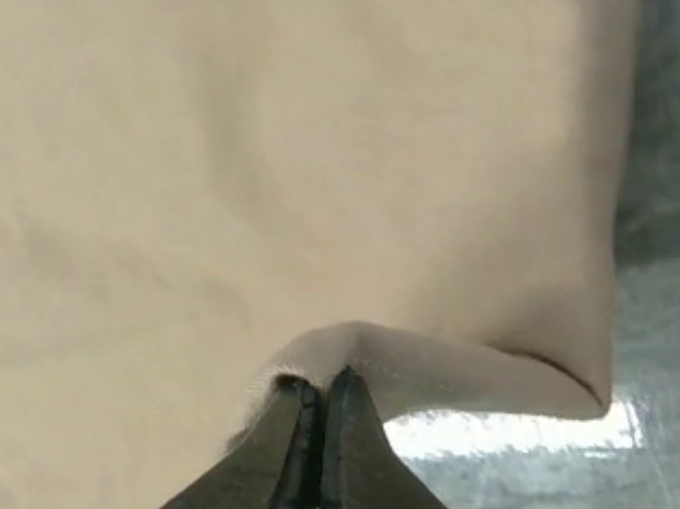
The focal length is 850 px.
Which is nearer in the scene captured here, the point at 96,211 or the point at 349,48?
the point at 349,48

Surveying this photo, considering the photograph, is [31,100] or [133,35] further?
[31,100]

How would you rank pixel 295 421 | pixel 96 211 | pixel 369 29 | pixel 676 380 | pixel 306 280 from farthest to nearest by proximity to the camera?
pixel 96 211
pixel 306 280
pixel 369 29
pixel 676 380
pixel 295 421

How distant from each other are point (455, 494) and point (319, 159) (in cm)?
11.4

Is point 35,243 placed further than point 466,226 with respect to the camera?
Yes

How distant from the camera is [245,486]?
9.2 cm

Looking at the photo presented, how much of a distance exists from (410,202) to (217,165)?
7.3 cm

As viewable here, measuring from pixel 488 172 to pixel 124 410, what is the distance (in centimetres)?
18.0

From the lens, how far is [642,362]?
0.229 meters

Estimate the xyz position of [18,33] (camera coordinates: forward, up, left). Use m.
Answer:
(0.324, 0.083, 0.121)

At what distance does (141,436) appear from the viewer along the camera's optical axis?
33.1 centimetres

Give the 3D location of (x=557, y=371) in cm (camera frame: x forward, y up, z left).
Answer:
(22.6, -3.1, -5.8)

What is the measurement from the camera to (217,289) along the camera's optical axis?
11.90 inches

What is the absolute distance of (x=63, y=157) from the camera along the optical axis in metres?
0.324

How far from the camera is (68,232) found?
1.083 ft

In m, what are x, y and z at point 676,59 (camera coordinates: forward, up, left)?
(0.214, 0.049, -0.085)

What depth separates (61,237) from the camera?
0.332 metres

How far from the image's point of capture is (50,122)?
32.4 cm

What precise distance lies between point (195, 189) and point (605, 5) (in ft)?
0.484

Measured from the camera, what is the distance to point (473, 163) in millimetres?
240

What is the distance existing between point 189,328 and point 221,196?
5.3 cm

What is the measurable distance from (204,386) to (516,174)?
0.145 metres

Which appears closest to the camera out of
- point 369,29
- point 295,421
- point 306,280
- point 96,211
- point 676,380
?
point 295,421
